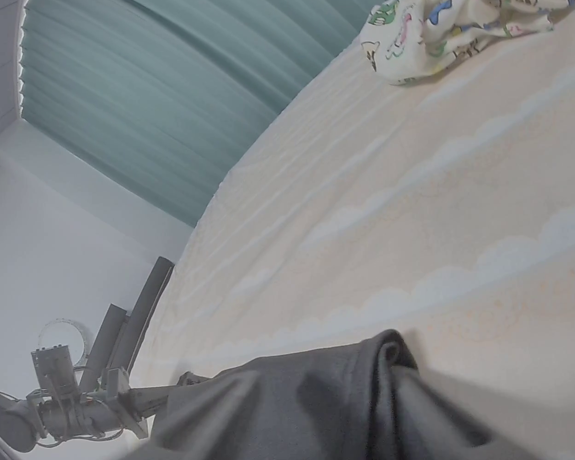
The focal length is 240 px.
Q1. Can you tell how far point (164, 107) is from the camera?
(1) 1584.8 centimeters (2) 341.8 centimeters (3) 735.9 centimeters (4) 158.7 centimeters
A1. (4) 158.7 centimeters

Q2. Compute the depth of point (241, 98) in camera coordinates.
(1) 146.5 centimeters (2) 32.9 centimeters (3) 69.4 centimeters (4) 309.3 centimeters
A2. (1) 146.5 centimeters

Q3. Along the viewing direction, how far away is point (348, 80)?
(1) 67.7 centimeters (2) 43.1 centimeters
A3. (2) 43.1 centimeters

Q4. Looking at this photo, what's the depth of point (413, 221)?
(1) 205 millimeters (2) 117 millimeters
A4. (2) 117 millimeters

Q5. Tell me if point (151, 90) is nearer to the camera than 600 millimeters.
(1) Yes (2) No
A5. (2) No

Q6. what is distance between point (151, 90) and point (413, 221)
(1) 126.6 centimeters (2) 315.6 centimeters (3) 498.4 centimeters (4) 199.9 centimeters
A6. (4) 199.9 centimeters

